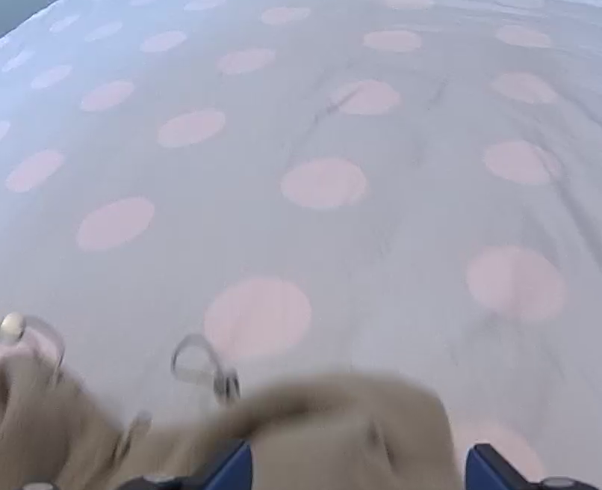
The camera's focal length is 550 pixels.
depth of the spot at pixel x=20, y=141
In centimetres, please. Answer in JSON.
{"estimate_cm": 63.7}
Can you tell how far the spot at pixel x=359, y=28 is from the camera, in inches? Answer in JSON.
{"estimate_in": 28.2}
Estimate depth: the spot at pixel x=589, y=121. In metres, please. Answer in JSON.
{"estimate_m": 0.506}
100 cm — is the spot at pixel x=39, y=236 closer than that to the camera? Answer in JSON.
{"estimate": true}
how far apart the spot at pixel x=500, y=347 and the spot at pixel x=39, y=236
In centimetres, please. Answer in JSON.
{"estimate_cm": 40.8}
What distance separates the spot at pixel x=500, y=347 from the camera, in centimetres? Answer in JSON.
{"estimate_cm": 33.2}
